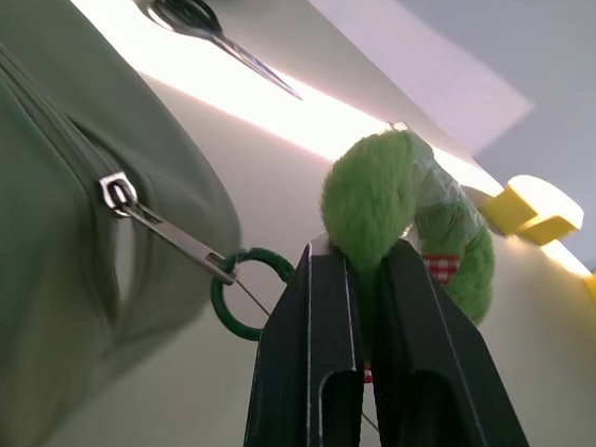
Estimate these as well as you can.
Depth check: which is nearer the camera, the spot at pixel (194, 50) or the spot at pixel (420, 261)? Reply in plain English.
The spot at pixel (420, 261) is the nearer one.
Measure the straight-line distance from the spot at pixel (247, 54) to the green plush keychain located at (397, 210). Reply in plain English.
Roughly 39.0 centimetres.
Which has the larger depth value, the spot at pixel (247, 54) or the green plush keychain located at (397, 210)? Reply in plain English.
The farther one is the spot at pixel (247, 54).
how far away is the spot at pixel (426, 203) from the camera in this shot
Reply in plain English.
Estimated at 10.2 centimetres.
what's the real distance the spot at pixel (426, 203) to the spot at pixel (528, 102)
Reply in plain English.
About 70.0 centimetres apart.
How distant is the spot at pixel (271, 323) from the spot at pixel (420, 261)? Reply in plain English.
It comes to 3.1 centimetres.
